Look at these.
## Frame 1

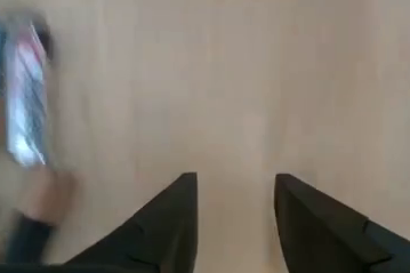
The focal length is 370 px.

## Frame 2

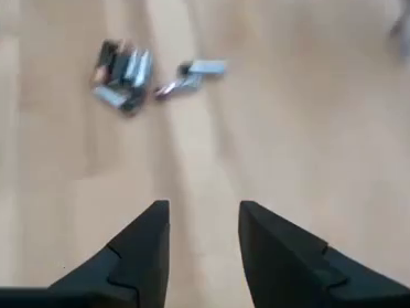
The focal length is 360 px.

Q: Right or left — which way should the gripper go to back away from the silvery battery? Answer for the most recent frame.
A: Right.
